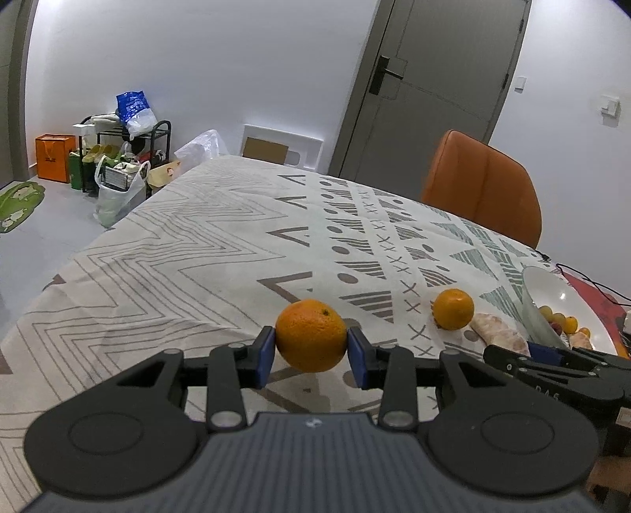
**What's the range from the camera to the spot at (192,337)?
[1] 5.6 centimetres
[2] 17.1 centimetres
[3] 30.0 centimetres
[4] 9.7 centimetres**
[2]

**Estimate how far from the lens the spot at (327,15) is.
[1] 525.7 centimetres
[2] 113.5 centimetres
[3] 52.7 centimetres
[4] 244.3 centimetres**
[2]

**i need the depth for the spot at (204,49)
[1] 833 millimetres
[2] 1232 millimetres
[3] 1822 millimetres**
[2]

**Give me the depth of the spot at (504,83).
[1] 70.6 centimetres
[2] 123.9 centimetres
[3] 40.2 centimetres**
[2]

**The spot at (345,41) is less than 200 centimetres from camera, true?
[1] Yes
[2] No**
[1]

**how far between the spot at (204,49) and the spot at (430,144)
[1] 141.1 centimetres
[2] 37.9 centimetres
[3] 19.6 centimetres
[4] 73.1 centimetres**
[1]

